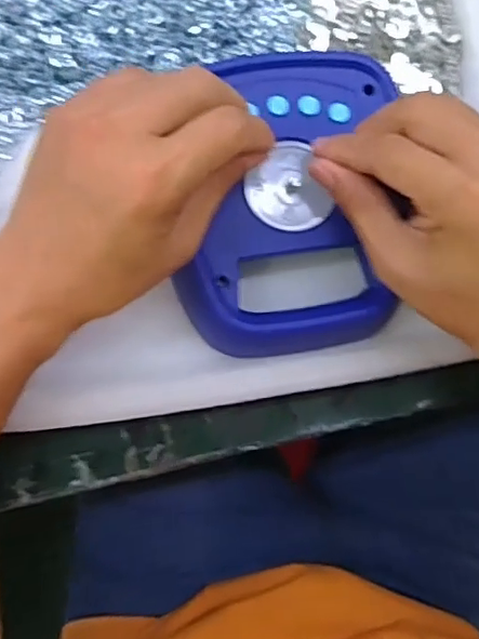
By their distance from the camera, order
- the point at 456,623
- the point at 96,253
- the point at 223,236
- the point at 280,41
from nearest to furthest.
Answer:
the point at 96,253 → the point at 223,236 → the point at 280,41 → the point at 456,623

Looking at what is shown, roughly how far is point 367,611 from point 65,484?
0.255m

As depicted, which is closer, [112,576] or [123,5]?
[123,5]

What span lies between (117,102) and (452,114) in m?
0.164

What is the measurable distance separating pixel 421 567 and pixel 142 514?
9.70 inches

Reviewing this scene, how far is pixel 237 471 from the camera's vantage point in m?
0.536

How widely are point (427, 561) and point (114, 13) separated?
500 millimetres

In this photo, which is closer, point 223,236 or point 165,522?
point 223,236

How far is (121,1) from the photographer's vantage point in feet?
1.190

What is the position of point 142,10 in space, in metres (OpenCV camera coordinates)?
(-0.060, -0.190, 0.365)

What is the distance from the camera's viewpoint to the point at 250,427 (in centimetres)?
40.5

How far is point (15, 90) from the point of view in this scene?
14.38 inches

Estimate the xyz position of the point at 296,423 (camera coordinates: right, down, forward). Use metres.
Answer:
(0.038, 0.067, 0.407)

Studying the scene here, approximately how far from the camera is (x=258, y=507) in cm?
54.2

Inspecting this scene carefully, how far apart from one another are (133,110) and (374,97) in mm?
158

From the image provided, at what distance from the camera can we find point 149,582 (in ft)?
1.685

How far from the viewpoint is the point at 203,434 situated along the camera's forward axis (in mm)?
400

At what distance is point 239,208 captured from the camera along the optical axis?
1.140ft

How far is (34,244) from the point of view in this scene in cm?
27.7

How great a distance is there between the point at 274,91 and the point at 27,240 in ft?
0.546

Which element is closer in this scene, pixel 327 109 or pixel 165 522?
pixel 327 109

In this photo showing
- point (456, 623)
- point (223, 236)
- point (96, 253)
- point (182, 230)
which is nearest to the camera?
point (96, 253)

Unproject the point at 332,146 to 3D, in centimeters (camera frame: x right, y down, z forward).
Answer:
(4.9, -9.1, 31.4)
